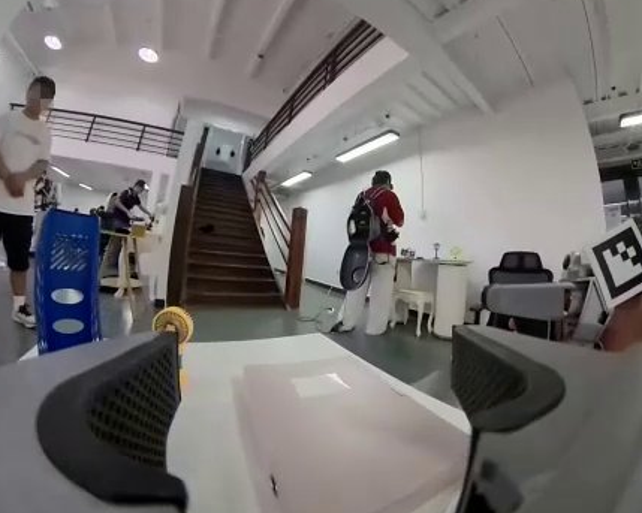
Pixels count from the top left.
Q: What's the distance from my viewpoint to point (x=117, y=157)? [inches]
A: From where the picture was taken, point (x=117, y=157) is about 172.6 inches away.
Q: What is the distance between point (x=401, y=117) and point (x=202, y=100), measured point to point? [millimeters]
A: A string stretched from point (x=401, y=117) to point (x=202, y=100) would measure 6441 millimeters.
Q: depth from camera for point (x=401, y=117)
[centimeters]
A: Measured from the camera, point (x=401, y=117) is 258.0 centimeters away.
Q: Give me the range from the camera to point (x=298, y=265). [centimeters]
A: In camera coordinates, point (x=298, y=265) has a depth of 289.7 centimeters.
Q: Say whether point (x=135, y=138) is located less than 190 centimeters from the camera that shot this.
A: Nope
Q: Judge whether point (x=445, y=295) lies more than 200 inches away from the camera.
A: Nope
